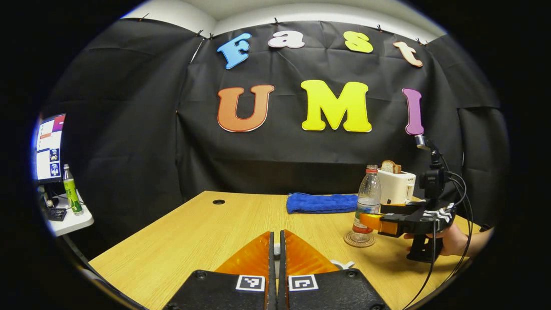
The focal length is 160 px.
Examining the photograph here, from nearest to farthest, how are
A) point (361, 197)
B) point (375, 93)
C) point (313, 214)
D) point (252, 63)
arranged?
point (361, 197) < point (313, 214) < point (375, 93) < point (252, 63)

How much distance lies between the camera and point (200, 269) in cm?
21.4

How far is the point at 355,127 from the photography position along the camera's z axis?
0.684 m

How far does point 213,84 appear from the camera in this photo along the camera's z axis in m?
0.827

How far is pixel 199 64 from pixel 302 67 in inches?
26.21

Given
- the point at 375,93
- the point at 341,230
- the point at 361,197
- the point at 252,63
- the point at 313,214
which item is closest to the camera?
the point at 361,197

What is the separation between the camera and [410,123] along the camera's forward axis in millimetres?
595

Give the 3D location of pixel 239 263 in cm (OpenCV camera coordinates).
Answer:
(-2.5, 8.2, 8.2)

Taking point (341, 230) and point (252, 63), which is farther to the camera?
point (252, 63)

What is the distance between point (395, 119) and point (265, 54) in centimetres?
83.4

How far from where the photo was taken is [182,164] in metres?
0.808

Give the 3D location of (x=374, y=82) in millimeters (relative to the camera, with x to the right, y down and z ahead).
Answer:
(521, -452, 653)

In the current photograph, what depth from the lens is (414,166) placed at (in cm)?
63.0

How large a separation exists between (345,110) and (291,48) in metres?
0.543

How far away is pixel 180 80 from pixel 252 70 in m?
0.464

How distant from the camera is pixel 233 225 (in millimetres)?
429

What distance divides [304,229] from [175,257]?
365 millimetres

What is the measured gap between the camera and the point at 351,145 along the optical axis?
68.6cm

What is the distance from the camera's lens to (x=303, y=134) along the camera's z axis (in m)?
0.730

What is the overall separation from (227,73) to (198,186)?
775 millimetres

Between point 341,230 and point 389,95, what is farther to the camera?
point 389,95

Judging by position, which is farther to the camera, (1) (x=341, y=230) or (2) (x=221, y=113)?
(2) (x=221, y=113)

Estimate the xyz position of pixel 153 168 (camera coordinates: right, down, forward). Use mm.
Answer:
(-641, 60, 658)
